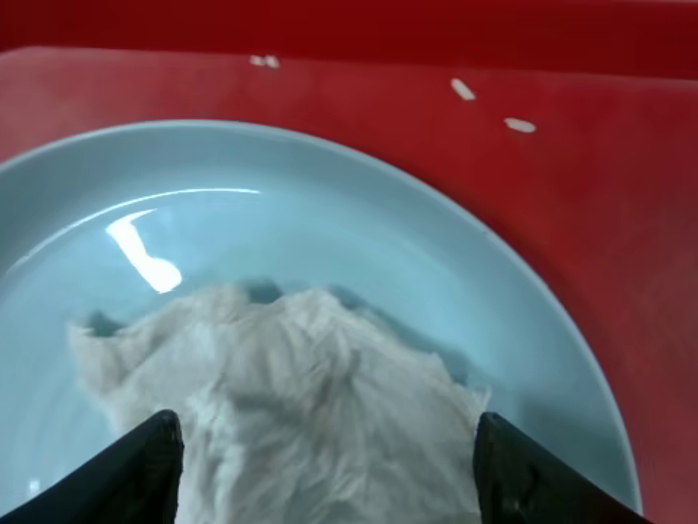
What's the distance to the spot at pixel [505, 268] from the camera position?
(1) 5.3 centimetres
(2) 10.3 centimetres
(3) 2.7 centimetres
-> (2)
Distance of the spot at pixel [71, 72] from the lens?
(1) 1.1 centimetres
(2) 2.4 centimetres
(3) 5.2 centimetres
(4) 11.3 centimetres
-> (4)
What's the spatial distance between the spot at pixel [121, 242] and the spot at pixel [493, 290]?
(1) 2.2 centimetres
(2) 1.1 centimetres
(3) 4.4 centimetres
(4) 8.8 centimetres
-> (4)
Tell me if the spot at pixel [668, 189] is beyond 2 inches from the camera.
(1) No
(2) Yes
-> (2)
